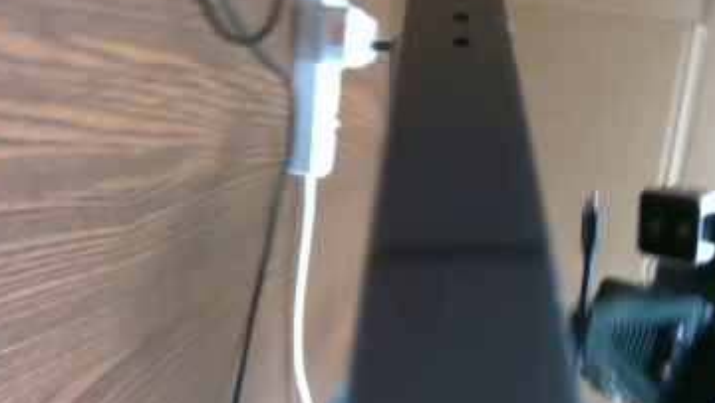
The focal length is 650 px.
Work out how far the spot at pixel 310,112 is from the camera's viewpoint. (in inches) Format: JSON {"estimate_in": 23.1}
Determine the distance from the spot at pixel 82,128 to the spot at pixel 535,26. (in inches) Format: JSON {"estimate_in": 29.4}
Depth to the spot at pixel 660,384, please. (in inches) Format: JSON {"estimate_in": 12.7}
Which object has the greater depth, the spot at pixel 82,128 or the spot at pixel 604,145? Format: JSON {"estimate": "spot at pixel 604,145"}
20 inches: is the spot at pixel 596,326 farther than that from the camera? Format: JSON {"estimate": false}
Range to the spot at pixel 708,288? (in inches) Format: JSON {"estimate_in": 13.5}
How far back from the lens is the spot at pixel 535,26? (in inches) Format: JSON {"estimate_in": 36.2}
